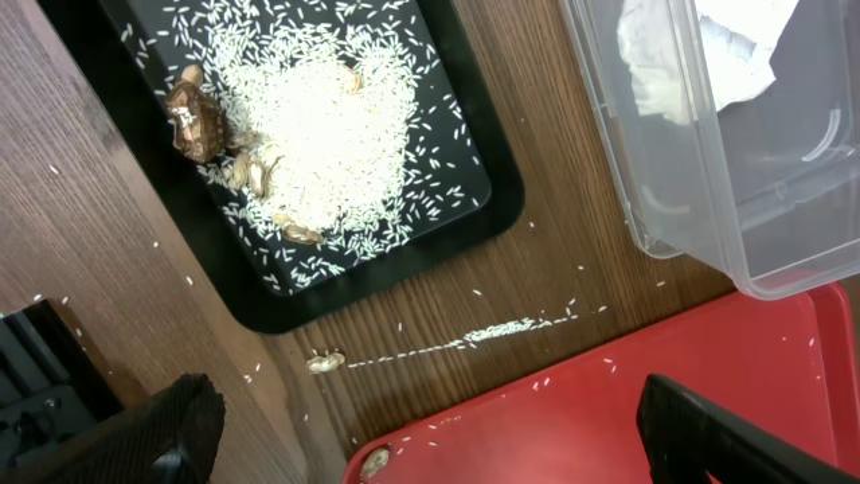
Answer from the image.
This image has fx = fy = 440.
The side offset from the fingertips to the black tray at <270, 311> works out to 10.4 centimeters left.
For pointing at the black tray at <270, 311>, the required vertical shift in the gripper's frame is down.
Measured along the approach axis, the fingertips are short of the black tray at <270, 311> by 16.4 centimeters.
